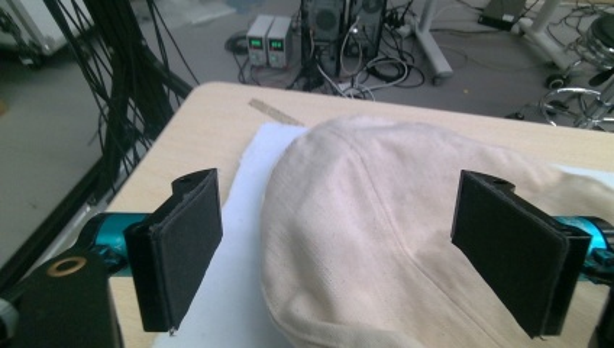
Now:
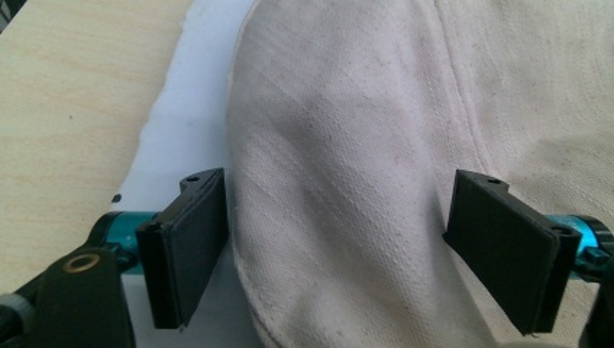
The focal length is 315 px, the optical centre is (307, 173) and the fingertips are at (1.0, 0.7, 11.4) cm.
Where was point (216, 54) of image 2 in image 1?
[257, 179]
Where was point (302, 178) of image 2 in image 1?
[292, 246]
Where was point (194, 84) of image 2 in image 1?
[244, 198]
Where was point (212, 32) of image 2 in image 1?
[256, 166]
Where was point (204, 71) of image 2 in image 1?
[250, 190]
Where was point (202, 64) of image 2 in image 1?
[249, 186]
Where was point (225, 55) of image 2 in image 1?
[261, 180]
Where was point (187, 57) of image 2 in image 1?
[241, 181]
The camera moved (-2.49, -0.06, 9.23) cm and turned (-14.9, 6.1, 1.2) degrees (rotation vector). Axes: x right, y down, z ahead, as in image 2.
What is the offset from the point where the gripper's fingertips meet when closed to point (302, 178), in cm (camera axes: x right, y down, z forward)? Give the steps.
In image 1: (292, 246)
Lens distortion: small
With the camera's turn undone = (292, 246) rotated by (14.9, -6.1, -1.2) degrees = (259, 164)
Disparity in x = 259 - 302 = -43 px
Pixels from centre = 259 - 307 = -48 px
Depth = (focal length * move right - pixels from centre * move ahead) / disparity = (315 * (-2.49) - (-48) * 9.23) / (-43) = (-784.35 - (-443.04)) / (-43) = -341.31 / (-43) = 7.9 cm
Right of the camera = (x - centre x) * depth / focal length = (302 - 307) * 7.9 / 315 = -0.1 cm
Down from the camera = (y - centre y) * depth / focal length = (178 - 173) * 7.9 / 315 = 0.1 cm
Offset = (right, down, depth) - fingertips = (-0.1, 0.1, 7.9) - (1.0, 0.7, 11.4) = (-1.1, -0.6, -3.5) cm
Between the fingers? maybe
